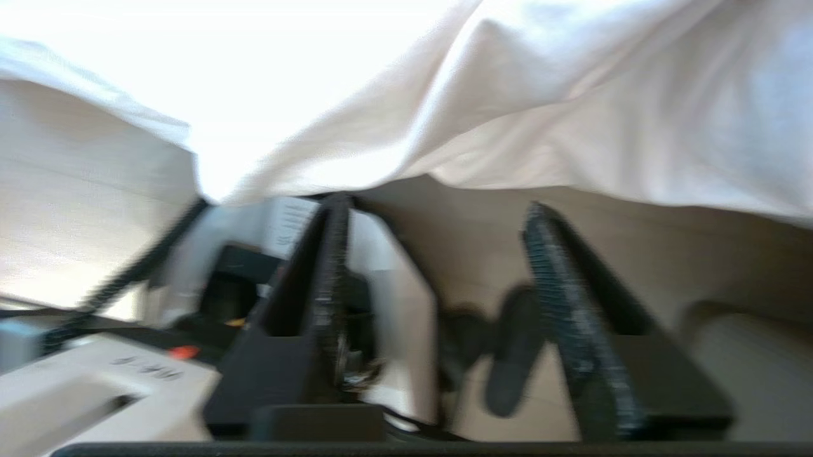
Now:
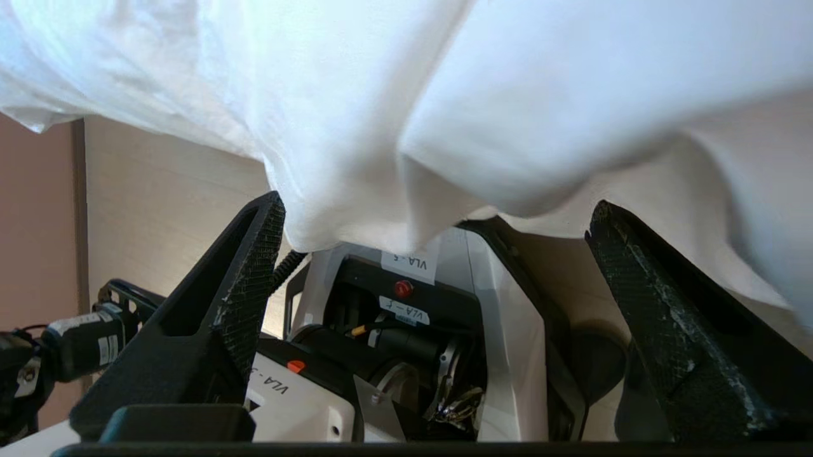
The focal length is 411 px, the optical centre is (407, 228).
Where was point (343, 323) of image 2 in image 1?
[215, 318]
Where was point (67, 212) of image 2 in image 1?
out of view
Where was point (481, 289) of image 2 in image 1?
[370, 270]
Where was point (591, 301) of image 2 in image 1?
[463, 286]
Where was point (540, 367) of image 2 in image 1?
[426, 343]
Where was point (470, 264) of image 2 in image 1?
[359, 246]
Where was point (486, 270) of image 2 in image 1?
[376, 252]
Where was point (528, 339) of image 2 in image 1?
[416, 317]
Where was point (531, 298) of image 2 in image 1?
[418, 277]
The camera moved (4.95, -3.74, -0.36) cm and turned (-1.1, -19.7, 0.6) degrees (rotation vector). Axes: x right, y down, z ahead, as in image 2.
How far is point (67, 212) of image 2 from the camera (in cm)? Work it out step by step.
In image 1: out of view, so can't triangulate
Depth by eye: about 161.8 cm
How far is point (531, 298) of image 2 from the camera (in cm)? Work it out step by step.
In image 1: (418, 277)
Lens distortion: small
Corrected for the turn = (418, 277) rotated by (1.1, 19.7, -0.6) degrees = (567, 271)
Disparity in x = 567 - 531 = 36 px
Pixels from centre = 567 - 407 = 160 px
Depth = (focal length * move right - pixels from centre * move ahead) / disparity = (411 * 4.95 - 160 * (-0.36)) / 36 = (2034.45 - (-57.6)) / 36 = 2092.05 / 36 = 58.1 cm
